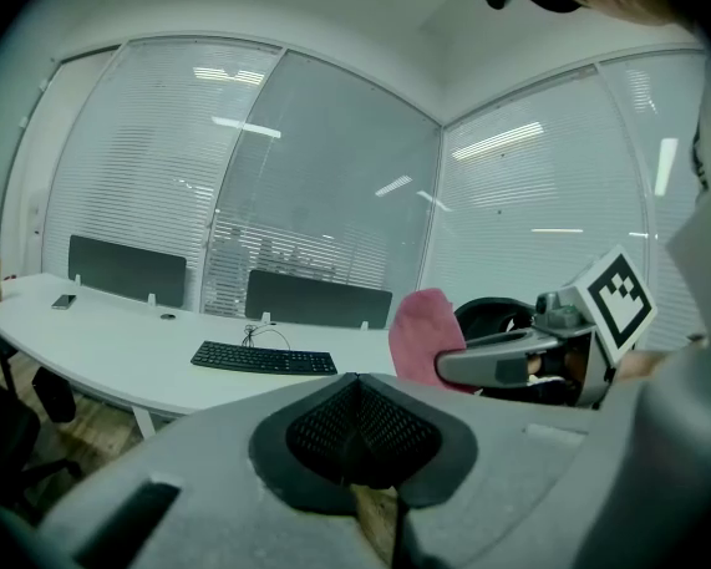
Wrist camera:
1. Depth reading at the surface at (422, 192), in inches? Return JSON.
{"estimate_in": 45.8}
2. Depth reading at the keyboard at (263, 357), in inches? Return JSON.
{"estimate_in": 21.4}
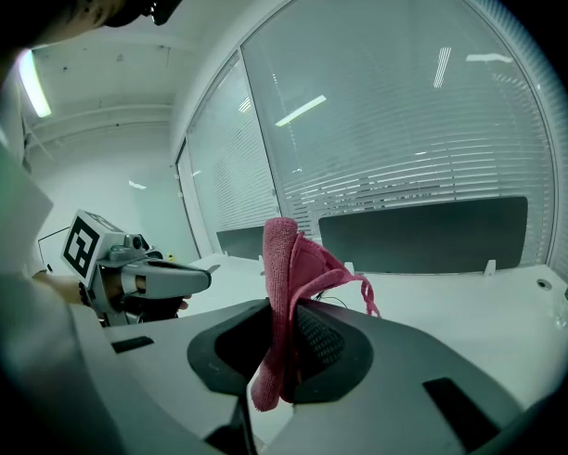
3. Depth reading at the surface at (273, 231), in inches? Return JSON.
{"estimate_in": 4.5}
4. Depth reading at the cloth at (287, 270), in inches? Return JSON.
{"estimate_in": 4.0}
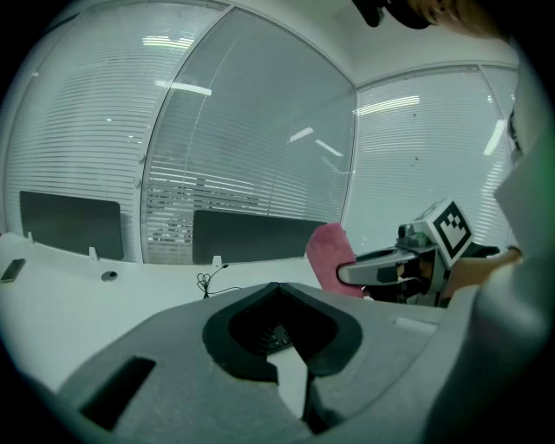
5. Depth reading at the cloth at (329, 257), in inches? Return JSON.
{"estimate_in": 6.8}
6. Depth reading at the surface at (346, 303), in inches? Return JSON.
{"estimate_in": 2.7}
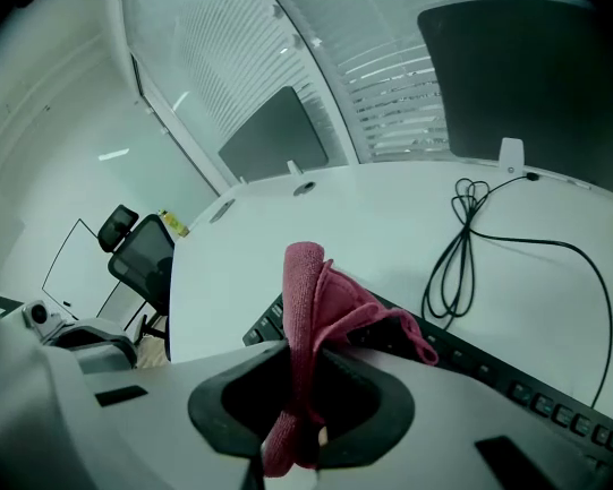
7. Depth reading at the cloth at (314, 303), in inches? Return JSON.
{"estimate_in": 3.9}
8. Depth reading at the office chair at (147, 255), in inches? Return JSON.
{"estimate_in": 35.8}
